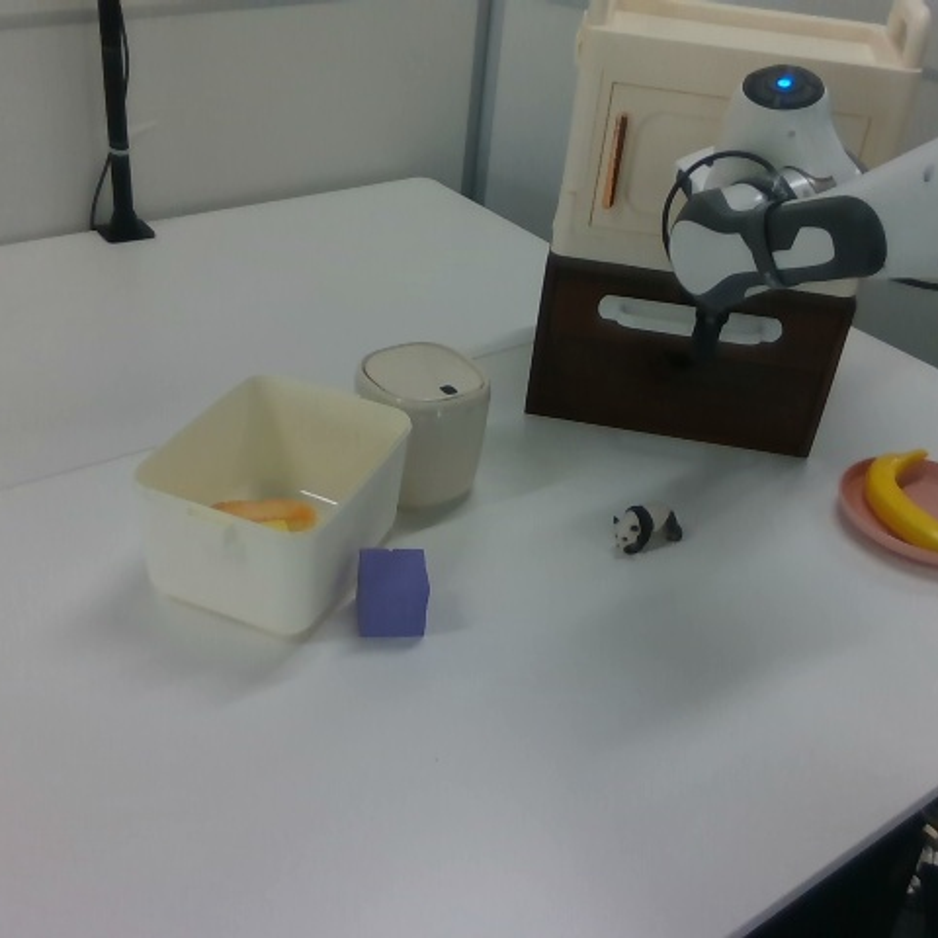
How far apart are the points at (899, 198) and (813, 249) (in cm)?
7.6
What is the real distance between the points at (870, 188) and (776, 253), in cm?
9.6
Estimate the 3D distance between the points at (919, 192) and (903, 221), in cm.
2.2
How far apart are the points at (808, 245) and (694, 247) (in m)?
0.134
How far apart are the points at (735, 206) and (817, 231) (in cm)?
12.6
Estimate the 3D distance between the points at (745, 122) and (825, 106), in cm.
6.7
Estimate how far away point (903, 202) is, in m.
0.816
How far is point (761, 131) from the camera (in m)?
1.020
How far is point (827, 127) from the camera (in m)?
1.014
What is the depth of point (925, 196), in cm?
80.2
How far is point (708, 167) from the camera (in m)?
1.167
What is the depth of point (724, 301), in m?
1.017
